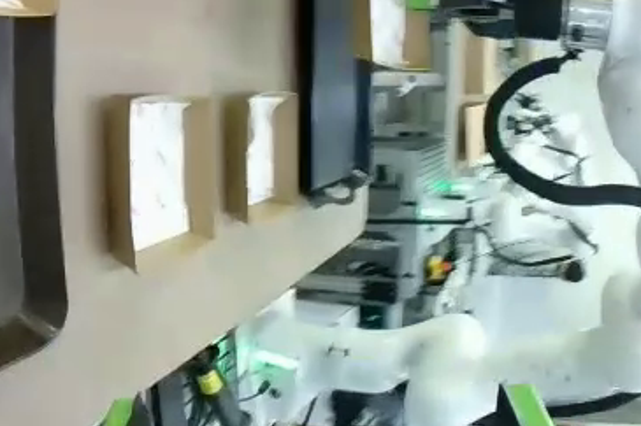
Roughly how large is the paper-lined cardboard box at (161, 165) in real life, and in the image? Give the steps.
Physical span ~ 15.4 cm
Opposite edges: (161, 97), (161, 265)
Span in the image = 265 - 97 = 168 px
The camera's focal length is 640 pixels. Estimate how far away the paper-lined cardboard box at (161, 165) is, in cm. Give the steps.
Distance from the camera = focal length * physical span / span in the image = 640 * 15.4 / 168 = 58.7 cm
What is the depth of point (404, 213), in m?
2.688
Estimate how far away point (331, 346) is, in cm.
108.3
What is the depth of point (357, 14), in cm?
61.0
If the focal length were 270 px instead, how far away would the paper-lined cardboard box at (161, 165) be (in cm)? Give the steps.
Distance from the camera = focal length * physical span / span in the image = 270 * 15.4 / 168 = 24.8 cm
